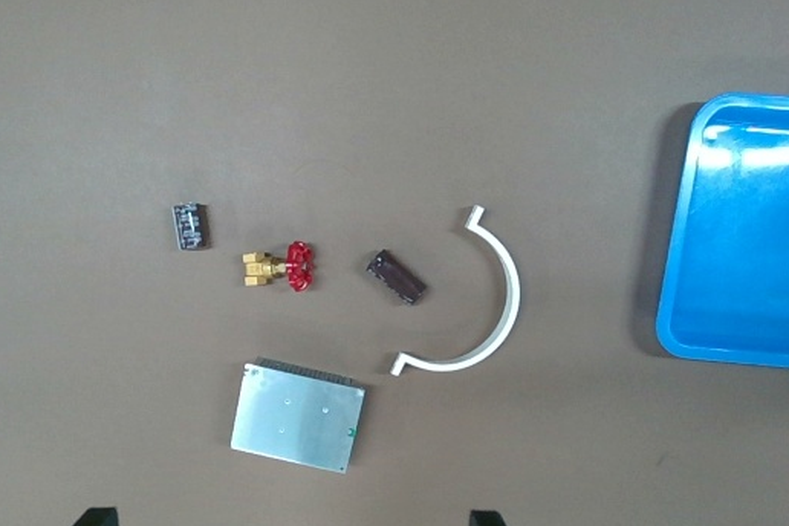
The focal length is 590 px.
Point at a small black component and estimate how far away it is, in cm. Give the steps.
Pixel: (384, 266)
Opposite edges: (375, 258), (419, 296)
Size in pixels = √((419 − 375)² + (296 − 258)²) = 58 px
Actual size ≈ 6.1 cm
Depth = focal length × actual size / size in pixels = 590 × 6.1 / 58 = 62.1 cm
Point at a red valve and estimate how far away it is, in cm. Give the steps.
Pixel: (300, 257)
Opposite edges: (299, 242), (299, 291)
Size in pixels = 291 − 242 = 49 px
Actual size ≈ 5.0 cm
Depth = focal length × actual size / size in pixels = 590 × 5.0 / 49 = 60.2 cm
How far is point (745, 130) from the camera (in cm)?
59.7
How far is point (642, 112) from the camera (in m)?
0.602
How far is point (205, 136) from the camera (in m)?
0.631
